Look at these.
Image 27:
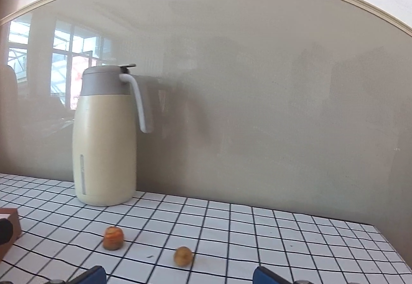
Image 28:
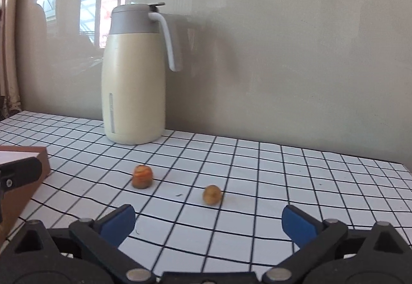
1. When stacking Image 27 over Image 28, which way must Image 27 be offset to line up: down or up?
up
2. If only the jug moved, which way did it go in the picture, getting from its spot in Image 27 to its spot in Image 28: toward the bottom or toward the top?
toward the top
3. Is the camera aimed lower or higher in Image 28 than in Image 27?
lower
